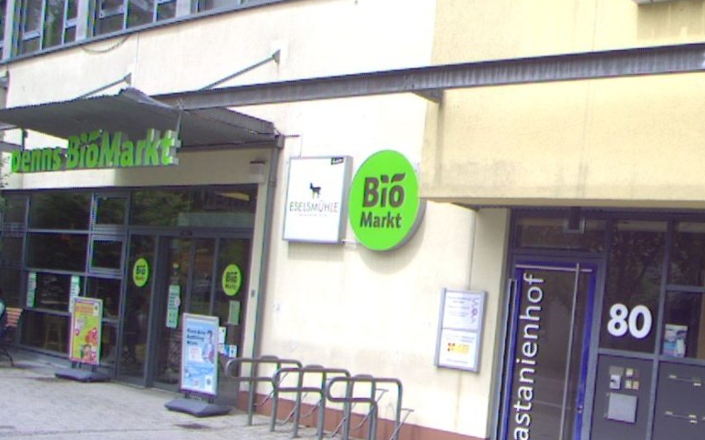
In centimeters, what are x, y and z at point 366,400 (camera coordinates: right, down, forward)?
(16, 200, 1038)

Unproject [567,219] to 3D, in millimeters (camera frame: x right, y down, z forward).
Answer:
(2218, -30, 9170)

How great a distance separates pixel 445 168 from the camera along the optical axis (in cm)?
891

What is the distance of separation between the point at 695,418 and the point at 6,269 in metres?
13.6

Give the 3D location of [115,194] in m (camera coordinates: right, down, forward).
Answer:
(-3.55, -0.32, 15.00)

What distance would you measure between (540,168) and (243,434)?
4552 mm

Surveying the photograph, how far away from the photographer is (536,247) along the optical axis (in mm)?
9237

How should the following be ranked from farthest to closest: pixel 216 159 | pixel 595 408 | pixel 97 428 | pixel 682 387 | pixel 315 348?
1. pixel 216 159
2. pixel 315 348
3. pixel 97 428
4. pixel 595 408
5. pixel 682 387

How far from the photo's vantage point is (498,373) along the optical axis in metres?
9.20

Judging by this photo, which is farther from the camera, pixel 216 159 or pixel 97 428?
pixel 216 159

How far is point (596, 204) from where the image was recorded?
26.0 feet

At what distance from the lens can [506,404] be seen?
9.08 metres

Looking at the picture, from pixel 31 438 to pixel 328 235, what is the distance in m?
3.85

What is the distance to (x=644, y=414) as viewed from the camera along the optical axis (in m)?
8.02

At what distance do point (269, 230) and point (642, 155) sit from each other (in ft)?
18.5

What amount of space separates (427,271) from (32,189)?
940cm

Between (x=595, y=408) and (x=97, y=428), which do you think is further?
(x=97, y=428)

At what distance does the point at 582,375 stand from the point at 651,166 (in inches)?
87.1

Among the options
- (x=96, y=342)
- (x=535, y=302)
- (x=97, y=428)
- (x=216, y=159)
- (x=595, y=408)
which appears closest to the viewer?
(x=595, y=408)

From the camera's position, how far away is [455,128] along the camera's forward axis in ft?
29.2

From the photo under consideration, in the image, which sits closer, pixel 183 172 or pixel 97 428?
pixel 97 428

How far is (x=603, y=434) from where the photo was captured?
27.2ft

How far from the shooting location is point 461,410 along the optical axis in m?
9.39
